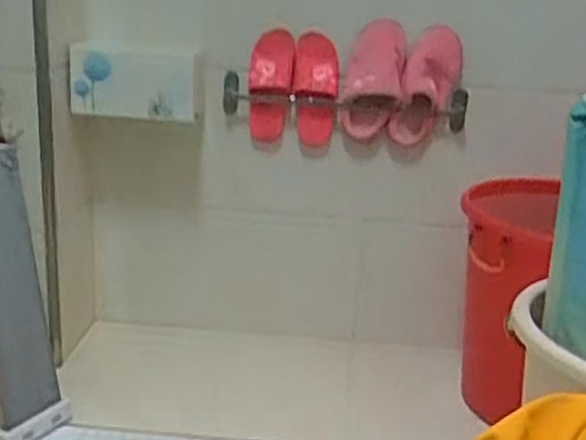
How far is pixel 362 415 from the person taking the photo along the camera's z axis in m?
1.50

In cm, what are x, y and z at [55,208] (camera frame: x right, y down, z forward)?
(-44.4, -2.1, 144.8)

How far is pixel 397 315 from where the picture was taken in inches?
63.70

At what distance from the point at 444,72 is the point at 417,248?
37.1 cm

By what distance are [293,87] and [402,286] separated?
47.0cm

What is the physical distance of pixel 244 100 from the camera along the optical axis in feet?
4.82

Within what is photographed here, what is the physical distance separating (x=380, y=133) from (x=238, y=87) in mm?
287

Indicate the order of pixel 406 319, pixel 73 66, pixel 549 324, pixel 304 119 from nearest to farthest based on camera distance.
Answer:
pixel 549 324
pixel 73 66
pixel 304 119
pixel 406 319

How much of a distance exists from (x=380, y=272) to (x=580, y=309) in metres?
0.65

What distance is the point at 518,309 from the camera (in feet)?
3.37

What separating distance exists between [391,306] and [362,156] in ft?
1.10

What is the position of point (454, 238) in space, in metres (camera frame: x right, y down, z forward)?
(0.334, 0.038, 1.580)

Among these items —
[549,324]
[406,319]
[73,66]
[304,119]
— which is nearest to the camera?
[549,324]

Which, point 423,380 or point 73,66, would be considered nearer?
point 73,66

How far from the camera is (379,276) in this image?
1555 millimetres

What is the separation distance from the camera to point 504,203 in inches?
50.62

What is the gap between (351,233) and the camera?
58.55 inches

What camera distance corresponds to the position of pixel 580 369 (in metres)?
0.89

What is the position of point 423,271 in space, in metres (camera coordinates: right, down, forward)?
(0.275, 0.108, 1.607)

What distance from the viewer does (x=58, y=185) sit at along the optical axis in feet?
4.69

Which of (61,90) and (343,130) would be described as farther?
(343,130)

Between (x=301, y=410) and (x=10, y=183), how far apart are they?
67.6 cm
